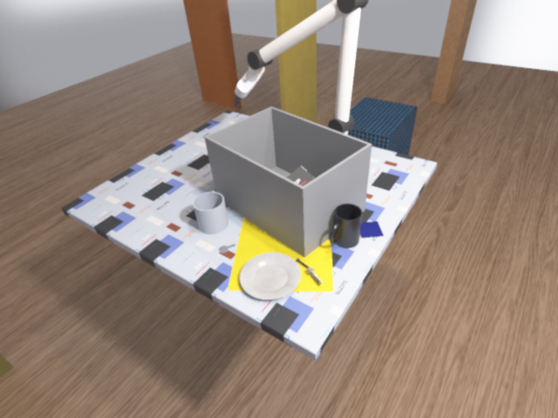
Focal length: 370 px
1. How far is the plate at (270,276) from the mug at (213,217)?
The vector from the plate at (270,276) to the mug at (213,217) has a length of 0.24 m.
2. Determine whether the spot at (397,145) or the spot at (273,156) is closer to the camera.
Between the spot at (397,145) and the spot at (273,156), the one more in the foreground is the spot at (273,156).
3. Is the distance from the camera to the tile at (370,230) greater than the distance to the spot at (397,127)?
no
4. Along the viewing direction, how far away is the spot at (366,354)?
From the lens, the spot at (366,354) is about 1.67 m away.
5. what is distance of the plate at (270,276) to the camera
The camera sees the plate at (270,276) at a depth of 0.91 m.
